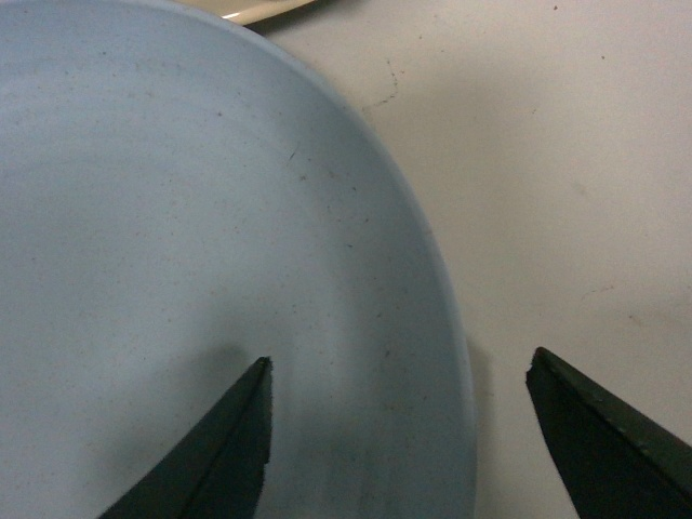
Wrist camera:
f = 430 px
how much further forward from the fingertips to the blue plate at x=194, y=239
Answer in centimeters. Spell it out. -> three centimetres
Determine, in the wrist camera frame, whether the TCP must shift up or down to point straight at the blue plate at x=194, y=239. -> up
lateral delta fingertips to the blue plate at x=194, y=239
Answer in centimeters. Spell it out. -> five centimetres left
